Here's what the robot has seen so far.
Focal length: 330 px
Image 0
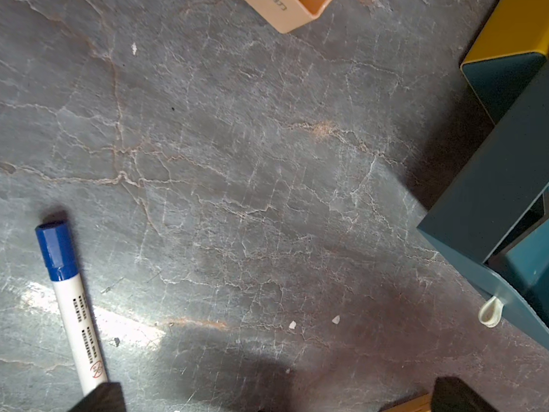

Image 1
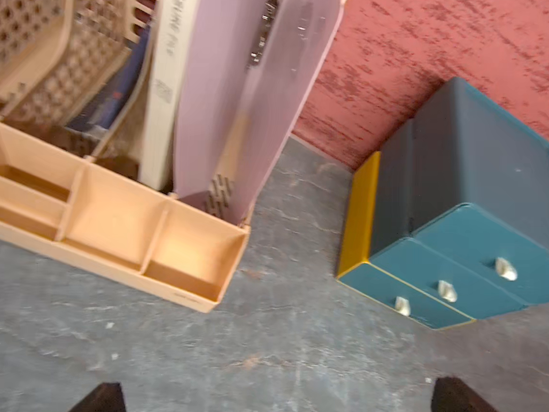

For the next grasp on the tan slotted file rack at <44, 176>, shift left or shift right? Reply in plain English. Left, I think.
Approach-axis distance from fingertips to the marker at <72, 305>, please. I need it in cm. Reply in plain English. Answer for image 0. 9.1cm forward.
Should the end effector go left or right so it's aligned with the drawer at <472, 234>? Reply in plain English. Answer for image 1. Should be right.
